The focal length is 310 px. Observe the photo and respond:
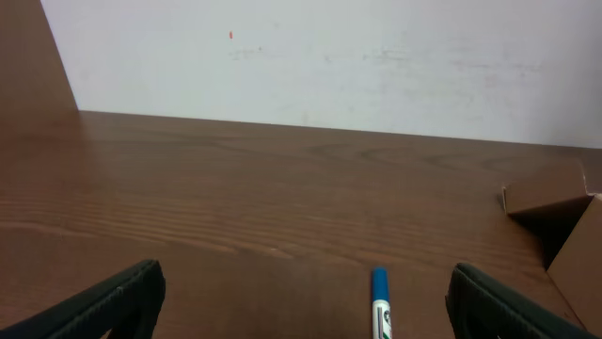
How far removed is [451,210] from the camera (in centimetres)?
40.4

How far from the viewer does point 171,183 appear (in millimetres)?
439

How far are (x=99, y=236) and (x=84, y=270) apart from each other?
0.166ft

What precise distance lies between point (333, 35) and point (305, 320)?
45.9 cm

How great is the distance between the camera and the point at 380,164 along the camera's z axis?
1.656 ft

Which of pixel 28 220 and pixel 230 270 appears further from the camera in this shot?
pixel 28 220

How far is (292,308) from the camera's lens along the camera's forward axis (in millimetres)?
273

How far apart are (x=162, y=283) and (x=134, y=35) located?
62.4cm

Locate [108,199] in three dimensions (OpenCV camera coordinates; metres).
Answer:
(-0.260, 0.039, 0.405)

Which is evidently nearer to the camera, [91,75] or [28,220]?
[28,220]

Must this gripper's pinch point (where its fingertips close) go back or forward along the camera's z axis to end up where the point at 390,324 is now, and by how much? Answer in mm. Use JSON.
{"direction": "forward", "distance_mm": 156}

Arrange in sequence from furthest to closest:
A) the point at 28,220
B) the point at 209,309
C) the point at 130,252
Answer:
the point at 28,220 → the point at 130,252 → the point at 209,309

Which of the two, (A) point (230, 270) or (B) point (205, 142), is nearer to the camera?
(A) point (230, 270)

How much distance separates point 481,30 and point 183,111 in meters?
0.577

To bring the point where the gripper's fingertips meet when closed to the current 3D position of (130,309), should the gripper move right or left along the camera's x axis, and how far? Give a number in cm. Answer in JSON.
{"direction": "left", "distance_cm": 4.4}

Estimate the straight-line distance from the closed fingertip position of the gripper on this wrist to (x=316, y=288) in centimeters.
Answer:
21.4

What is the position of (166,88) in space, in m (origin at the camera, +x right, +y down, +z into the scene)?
(-0.280, -0.166, 0.623)

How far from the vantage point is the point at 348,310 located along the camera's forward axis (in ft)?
0.899

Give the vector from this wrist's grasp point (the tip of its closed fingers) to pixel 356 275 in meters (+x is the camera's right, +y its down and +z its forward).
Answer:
(0.054, 0.073, 0.213)

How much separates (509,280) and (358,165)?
25.6cm

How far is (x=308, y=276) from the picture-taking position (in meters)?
0.305

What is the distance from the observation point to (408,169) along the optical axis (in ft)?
1.616

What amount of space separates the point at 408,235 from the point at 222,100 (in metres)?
0.446

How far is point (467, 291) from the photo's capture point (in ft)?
0.272

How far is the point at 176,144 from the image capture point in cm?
54.6

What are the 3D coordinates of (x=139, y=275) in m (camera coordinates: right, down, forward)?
(-0.045, 0.029, 0.084)

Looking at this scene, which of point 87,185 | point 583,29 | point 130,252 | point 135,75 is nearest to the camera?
point 130,252
